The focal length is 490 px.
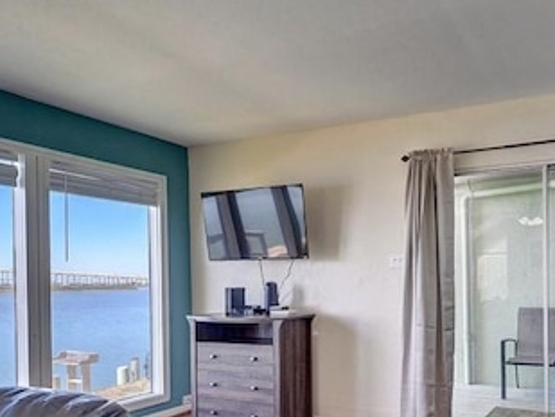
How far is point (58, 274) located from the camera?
4049 mm

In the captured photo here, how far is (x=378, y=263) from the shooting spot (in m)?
3.86

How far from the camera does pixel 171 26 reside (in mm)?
2820

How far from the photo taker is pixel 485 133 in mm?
3469

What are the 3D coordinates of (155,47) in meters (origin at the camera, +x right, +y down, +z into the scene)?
(-0.60, -0.83, 3.09)

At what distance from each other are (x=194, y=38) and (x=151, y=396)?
9.92 feet

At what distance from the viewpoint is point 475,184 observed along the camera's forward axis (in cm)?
360

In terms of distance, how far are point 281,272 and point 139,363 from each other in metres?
1.47

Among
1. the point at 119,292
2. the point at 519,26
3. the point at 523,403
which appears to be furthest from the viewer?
the point at 119,292

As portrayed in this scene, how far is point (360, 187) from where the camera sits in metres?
4.03

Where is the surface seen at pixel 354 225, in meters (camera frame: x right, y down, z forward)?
(0.66, 0.15, 4.03)

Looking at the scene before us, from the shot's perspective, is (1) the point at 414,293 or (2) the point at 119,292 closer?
(1) the point at 414,293

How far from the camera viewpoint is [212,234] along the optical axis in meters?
4.53

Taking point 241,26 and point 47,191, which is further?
point 47,191

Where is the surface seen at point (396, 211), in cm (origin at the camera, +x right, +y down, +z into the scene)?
(95, 3, 382)

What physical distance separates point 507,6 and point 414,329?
217cm

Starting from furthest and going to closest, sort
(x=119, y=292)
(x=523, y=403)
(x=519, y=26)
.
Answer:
(x=119, y=292) > (x=523, y=403) > (x=519, y=26)

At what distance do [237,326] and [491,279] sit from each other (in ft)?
7.18

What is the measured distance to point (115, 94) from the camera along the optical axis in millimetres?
3862

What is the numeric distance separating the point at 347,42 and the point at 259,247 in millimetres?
1985

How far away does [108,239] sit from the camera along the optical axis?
4.46 m

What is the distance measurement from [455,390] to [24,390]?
3.25 m
